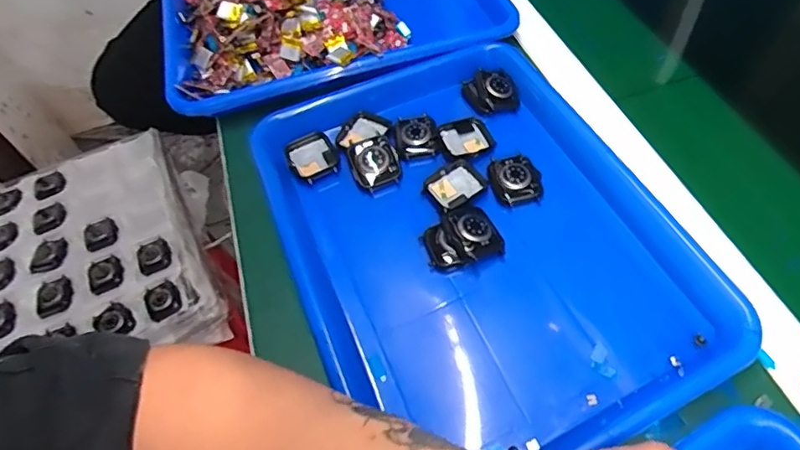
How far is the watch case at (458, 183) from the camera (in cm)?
42.4
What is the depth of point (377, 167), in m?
0.429
